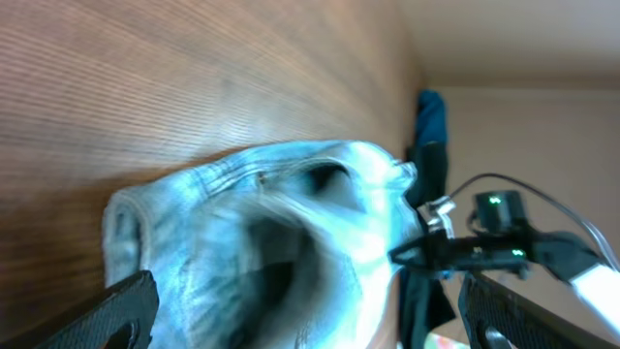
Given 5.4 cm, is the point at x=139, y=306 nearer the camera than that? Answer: no
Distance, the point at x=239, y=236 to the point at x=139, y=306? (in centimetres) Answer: 9.5 cm
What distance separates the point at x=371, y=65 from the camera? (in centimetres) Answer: 44.0 cm
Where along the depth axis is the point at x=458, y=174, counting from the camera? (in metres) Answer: 0.985 m
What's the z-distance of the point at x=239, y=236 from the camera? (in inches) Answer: 7.1 in
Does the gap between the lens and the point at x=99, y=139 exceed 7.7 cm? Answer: yes
